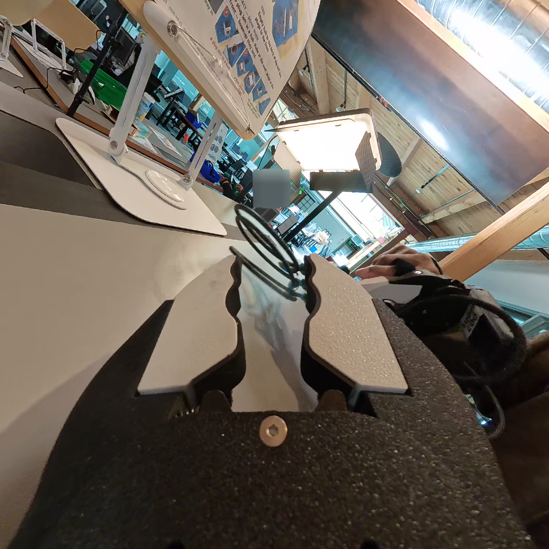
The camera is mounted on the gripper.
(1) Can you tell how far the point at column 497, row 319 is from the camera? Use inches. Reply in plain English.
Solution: Along the camera's viewing axis, the point at column 497, row 319 is 9.3 in out.
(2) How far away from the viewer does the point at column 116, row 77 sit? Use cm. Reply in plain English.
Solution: The camera is separated from the point at column 116, row 77 by 292.2 cm.
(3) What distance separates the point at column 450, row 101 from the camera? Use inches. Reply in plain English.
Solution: Measured from the camera, the point at column 450, row 101 is 71.8 in away.
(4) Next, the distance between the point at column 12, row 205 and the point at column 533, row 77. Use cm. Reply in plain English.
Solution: distance from the point at column 12, row 205 to the point at column 533, row 77 is roughly 218.7 cm
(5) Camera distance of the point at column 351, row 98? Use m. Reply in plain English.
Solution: From where the picture was taken, the point at column 351, row 98 is about 4.681 m away.
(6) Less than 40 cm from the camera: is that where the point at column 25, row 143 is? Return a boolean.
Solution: true
